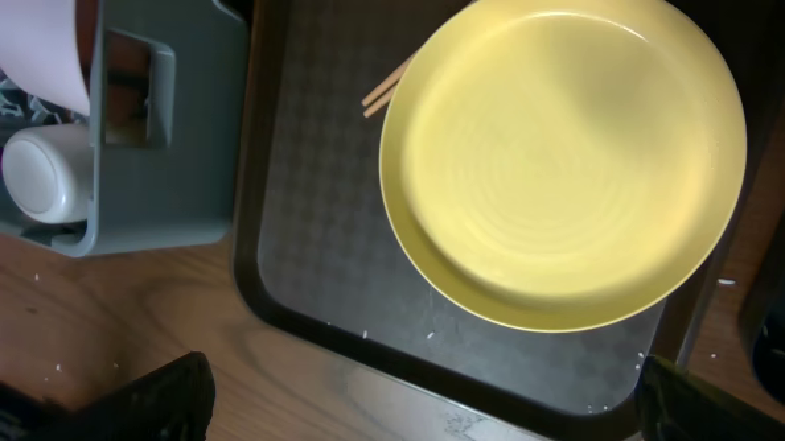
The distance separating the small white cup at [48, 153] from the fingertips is 0.267 m.
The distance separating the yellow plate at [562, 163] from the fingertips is 0.183 m.
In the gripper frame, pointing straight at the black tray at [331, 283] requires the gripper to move down.
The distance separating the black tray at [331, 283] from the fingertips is 0.220 m.
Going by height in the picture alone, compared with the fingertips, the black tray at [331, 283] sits higher.
